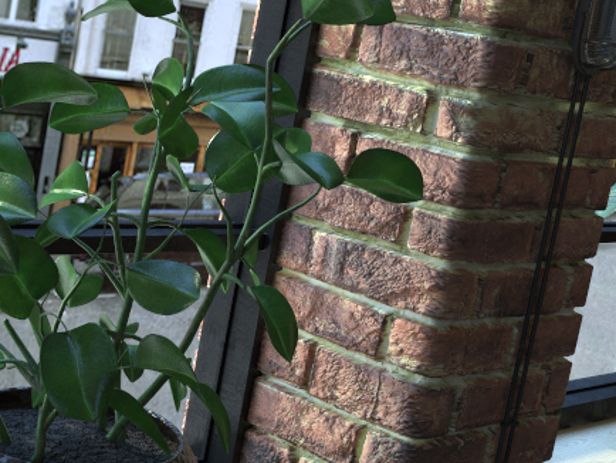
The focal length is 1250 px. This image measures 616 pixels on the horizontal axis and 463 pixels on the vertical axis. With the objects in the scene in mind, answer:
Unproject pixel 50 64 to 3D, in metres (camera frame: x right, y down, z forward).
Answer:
(-0.20, -0.13, 0.97)

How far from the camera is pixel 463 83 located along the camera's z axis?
52.5 inches

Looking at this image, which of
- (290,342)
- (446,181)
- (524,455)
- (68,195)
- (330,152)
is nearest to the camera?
(290,342)

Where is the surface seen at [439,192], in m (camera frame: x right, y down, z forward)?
(0.14, -0.04, 1.36)

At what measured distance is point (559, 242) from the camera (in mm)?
1500

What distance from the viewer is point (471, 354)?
4.65 feet

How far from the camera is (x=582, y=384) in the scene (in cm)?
227

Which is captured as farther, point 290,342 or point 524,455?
point 524,455

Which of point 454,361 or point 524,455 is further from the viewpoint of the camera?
point 524,455

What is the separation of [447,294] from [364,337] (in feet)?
0.39

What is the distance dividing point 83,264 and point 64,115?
0.23 m

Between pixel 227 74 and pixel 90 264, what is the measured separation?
0.21m

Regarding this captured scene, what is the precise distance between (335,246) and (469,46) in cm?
28

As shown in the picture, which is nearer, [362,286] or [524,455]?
[362,286]

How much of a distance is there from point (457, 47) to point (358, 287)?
29 cm

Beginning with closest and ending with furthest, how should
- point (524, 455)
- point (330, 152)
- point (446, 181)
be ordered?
1. point (446, 181)
2. point (330, 152)
3. point (524, 455)

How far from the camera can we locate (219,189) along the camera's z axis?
4.02 ft

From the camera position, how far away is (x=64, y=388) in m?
0.92

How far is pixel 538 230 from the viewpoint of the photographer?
1461 millimetres

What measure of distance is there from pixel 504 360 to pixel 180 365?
60 cm

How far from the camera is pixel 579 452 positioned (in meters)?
2.05

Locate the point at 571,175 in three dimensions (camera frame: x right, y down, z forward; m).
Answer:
(0.31, -0.07, 1.48)

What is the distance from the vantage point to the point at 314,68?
1470mm
